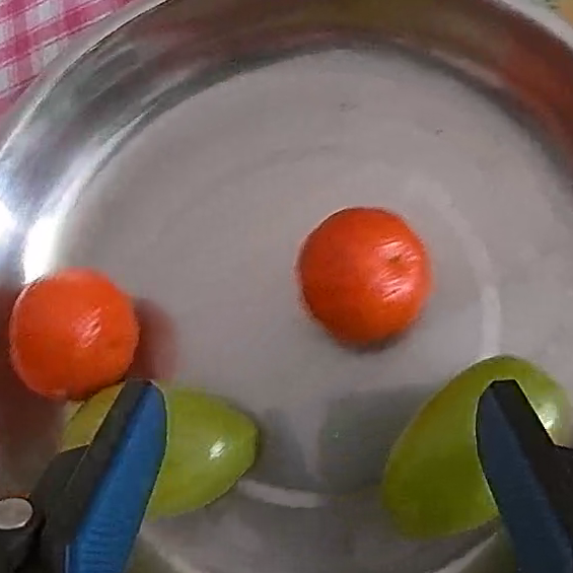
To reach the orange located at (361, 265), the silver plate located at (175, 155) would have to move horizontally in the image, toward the right.
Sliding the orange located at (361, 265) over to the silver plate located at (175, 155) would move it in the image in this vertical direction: up.
